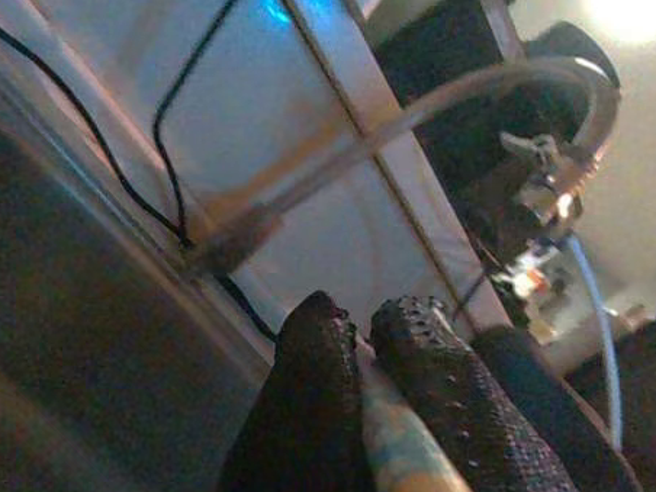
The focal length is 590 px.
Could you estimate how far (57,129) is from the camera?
1.347ft

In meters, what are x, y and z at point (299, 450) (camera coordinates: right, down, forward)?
(-0.003, 0.022, 0.061)

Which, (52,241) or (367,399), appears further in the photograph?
(52,241)

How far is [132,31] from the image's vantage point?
0.435 meters

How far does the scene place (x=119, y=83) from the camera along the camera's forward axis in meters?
0.449

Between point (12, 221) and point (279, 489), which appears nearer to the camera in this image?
point (279, 489)

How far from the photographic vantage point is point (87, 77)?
440 millimetres

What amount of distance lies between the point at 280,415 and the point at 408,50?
22.90 inches

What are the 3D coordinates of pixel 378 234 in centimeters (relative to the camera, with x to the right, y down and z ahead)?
(4.9, -1.1, 59.5)

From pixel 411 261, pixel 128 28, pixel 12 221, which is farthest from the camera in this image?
pixel 411 261

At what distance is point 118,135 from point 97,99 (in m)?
0.031

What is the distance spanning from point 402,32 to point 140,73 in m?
0.270

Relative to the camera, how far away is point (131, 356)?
462 mm

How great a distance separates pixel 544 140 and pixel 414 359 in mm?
303

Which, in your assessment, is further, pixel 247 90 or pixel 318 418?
pixel 247 90

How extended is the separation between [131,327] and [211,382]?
0.293ft

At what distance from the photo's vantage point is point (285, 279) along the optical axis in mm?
589

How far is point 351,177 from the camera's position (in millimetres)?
556

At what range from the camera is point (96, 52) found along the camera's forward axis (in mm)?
437

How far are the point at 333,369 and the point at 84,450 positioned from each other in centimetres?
47.1

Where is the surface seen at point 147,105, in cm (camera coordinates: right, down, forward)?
(-14.5, -11.2, 46.2)

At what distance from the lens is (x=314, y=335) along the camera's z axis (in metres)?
0.079

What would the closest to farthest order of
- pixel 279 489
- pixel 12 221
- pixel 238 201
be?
1. pixel 279 489
2. pixel 12 221
3. pixel 238 201
